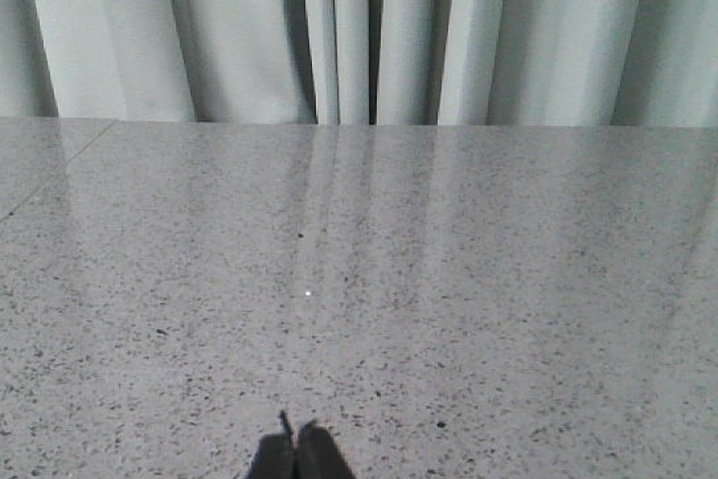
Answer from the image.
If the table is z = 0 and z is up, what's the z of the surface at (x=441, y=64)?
~1.8 in
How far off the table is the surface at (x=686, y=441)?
~0.0 in
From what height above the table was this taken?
~6.1 in
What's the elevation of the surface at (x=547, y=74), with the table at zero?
~1.6 in
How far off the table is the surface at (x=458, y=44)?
~2.6 in
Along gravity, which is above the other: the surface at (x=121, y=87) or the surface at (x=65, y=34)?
the surface at (x=65, y=34)
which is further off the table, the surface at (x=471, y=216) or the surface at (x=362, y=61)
the surface at (x=362, y=61)
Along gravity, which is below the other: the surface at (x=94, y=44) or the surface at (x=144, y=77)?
the surface at (x=144, y=77)
